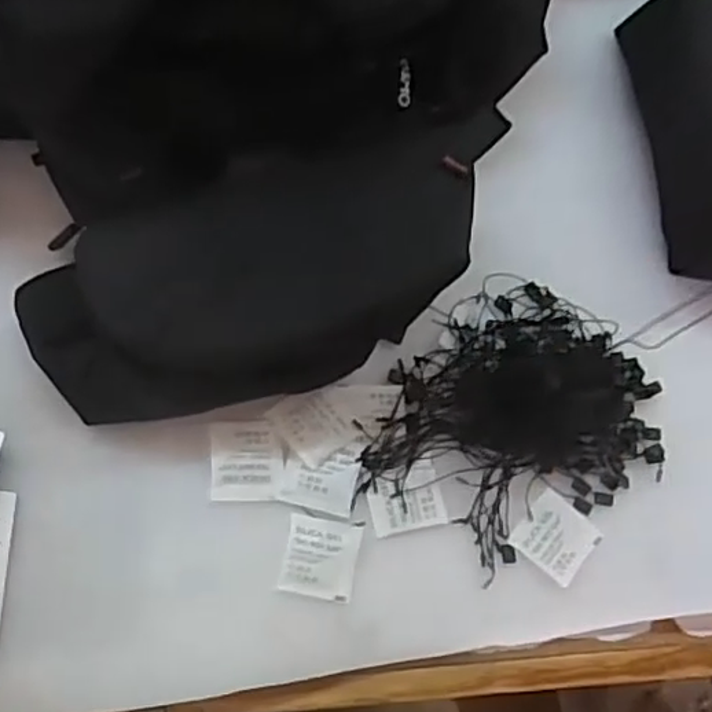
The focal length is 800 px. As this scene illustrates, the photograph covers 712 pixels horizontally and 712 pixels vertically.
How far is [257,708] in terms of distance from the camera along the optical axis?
39.2 cm

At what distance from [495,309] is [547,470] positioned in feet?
0.311

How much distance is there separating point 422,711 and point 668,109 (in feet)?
1.266

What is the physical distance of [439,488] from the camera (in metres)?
0.444

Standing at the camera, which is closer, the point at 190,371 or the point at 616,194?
the point at 190,371

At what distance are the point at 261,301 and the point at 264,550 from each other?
13.2 cm

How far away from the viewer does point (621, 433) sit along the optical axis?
0.480 metres

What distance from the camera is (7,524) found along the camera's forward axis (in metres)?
0.382

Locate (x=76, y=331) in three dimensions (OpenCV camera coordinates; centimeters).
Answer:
(-14.3, -1.2, 40.4)

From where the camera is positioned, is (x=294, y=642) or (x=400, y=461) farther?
(x=400, y=461)

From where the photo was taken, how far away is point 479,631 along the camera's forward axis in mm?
431

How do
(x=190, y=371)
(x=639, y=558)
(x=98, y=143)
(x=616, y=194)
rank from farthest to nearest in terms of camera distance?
(x=616, y=194) > (x=639, y=558) > (x=190, y=371) > (x=98, y=143)

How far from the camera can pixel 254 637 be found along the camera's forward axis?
0.394m

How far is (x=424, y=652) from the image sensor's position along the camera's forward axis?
0.419 meters

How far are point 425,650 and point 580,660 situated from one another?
94 mm

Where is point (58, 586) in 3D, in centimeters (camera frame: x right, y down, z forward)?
(-15.2, 11.8, 38.5)

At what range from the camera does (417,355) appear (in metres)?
0.460

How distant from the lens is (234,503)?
411 mm

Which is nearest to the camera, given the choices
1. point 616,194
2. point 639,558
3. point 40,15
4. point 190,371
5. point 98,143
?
point 40,15

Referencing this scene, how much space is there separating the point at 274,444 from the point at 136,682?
0.144m

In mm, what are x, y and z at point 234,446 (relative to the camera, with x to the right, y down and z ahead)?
(-64, 48, 420)

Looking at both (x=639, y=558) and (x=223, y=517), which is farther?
(x=639, y=558)

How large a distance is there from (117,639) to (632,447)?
1.004ft
